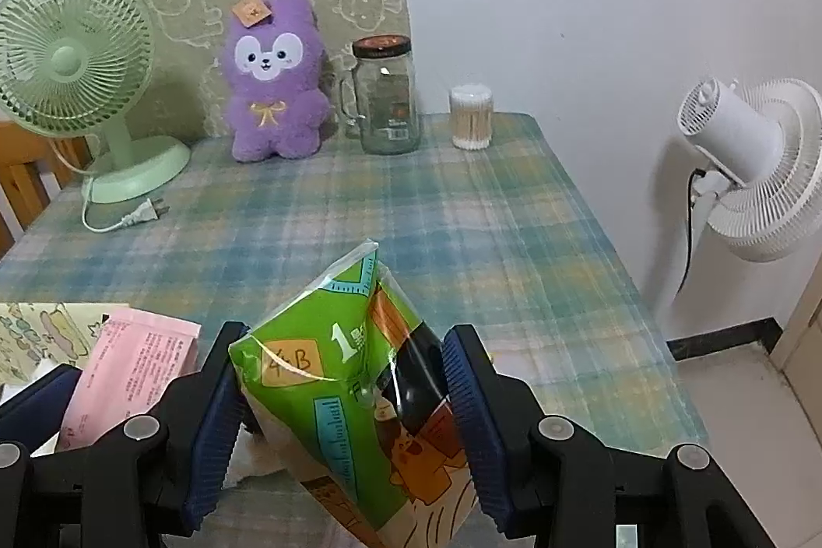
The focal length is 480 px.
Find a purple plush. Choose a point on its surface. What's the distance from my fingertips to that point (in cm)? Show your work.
Where the fingertips would meet: at (353, 347), depth ≈ 12.9 cm
Purple plush: at (272, 60), depth ≈ 58.1 cm
Forward = object depth - fingertip depth = 58.1 - 12.9 = 45.2 cm
Right of the fingertips ≈ -9.7 cm
Down from the fingertips ≈ -23.2 cm
Distance = sqrt(forward^2 + right^2 + down^2) = sqrt(45.2^2 + (-9.7)^2 + (-23.2)^2) = 51.7 cm
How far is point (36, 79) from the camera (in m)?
0.45
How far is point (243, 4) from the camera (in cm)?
59.4
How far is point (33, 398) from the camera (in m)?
0.12
